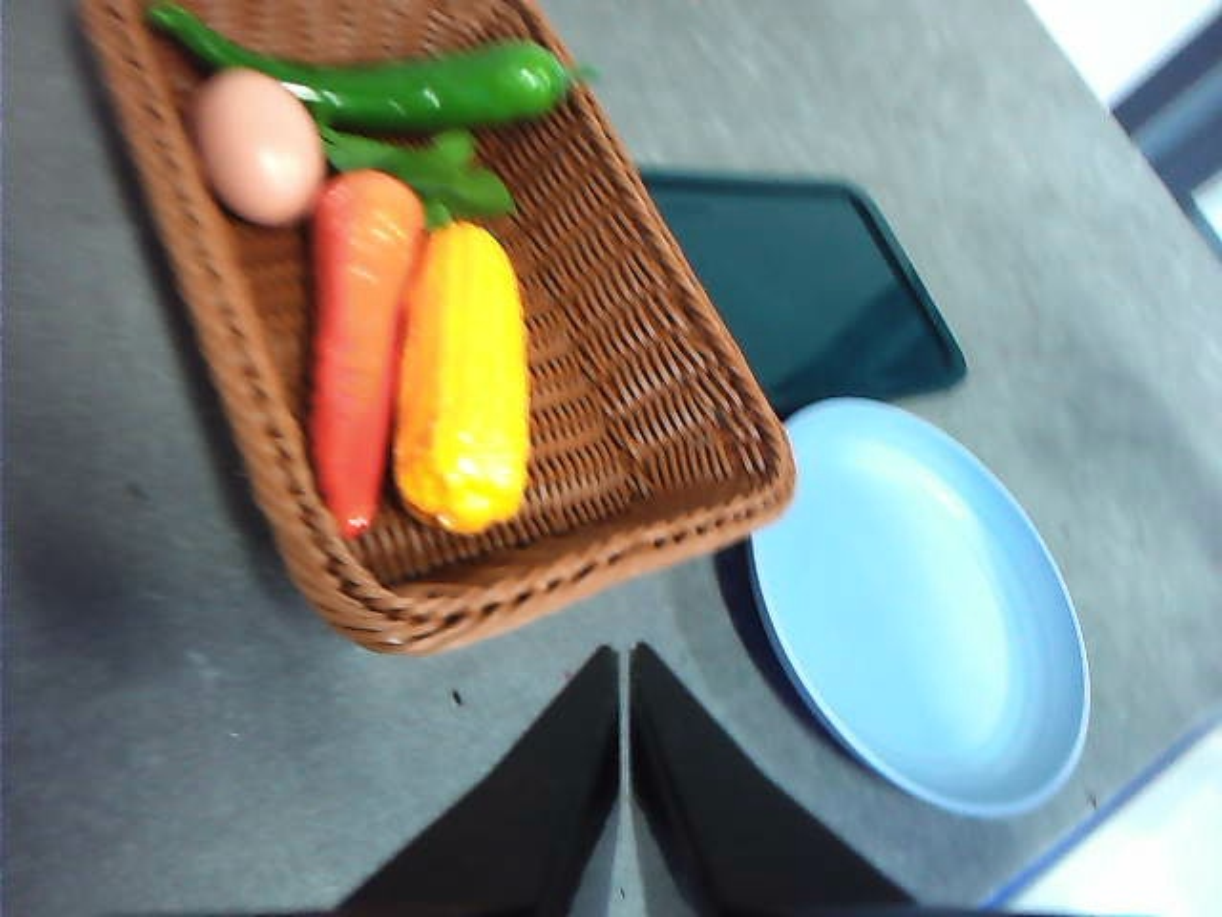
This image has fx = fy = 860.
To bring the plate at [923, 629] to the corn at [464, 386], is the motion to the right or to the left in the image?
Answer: Left
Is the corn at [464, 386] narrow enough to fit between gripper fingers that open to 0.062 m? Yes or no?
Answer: Yes
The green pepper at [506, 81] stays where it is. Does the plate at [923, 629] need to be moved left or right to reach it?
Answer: Left
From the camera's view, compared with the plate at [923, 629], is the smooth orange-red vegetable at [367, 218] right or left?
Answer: Left
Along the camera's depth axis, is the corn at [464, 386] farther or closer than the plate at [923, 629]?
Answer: Closer
